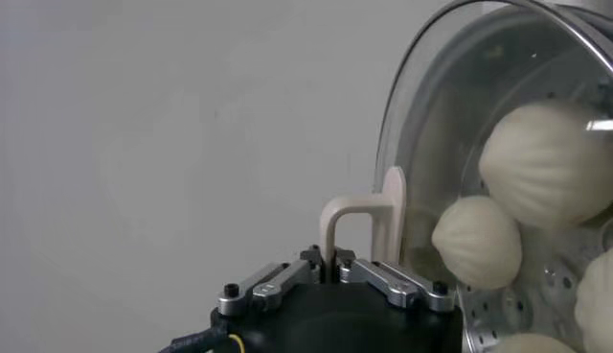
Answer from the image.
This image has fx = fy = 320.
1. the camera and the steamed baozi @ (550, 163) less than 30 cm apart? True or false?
True.
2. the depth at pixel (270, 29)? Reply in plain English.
Pixel (270, 29) appears at a camera distance of 49.2 cm.
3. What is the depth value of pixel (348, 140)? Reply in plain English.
The z-distance from the camera to pixel (348, 140) is 51.7 cm.
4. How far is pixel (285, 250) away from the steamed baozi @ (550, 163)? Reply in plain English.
From pixel (285, 250) to the steamed baozi @ (550, 163) it is 42.0 cm.
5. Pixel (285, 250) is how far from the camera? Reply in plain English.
The depth of pixel (285, 250) is 53.2 cm.
